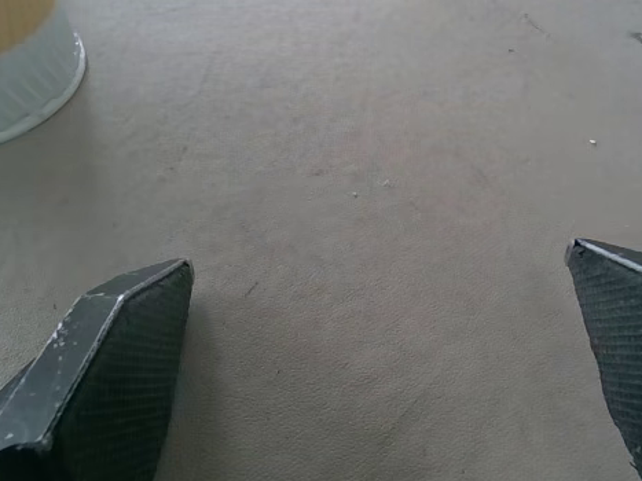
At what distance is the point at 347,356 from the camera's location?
0.103 metres

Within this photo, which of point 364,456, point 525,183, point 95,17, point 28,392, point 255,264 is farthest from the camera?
point 95,17

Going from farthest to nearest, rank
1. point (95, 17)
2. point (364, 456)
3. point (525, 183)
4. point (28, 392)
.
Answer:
point (95, 17) > point (525, 183) > point (364, 456) > point (28, 392)

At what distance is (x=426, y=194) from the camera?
0.133 meters

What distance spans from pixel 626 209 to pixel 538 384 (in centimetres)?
6.1

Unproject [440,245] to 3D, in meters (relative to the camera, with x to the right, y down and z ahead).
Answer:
(0.027, 0.001, 0.122)

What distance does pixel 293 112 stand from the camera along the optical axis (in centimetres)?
14.9

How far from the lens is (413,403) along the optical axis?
9.8cm

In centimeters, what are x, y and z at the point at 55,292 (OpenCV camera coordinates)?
(-5.2, 1.0, 10.7)

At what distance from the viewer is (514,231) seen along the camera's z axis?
0.418ft

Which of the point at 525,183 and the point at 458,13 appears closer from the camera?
the point at 525,183

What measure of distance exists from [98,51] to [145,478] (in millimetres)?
131

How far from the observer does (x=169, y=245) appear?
0.117 meters

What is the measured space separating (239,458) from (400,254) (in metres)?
0.054

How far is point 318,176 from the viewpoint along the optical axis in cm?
13.4

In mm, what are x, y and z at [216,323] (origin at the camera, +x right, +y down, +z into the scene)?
(-20, 16, 105)

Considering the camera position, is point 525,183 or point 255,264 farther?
point 525,183

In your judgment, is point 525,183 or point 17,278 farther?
point 525,183

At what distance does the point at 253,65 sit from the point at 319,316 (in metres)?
0.088

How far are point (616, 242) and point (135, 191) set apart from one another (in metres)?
0.114

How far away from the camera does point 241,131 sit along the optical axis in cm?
14.2

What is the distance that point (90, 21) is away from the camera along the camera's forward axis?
0.560ft

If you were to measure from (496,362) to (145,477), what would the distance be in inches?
2.60
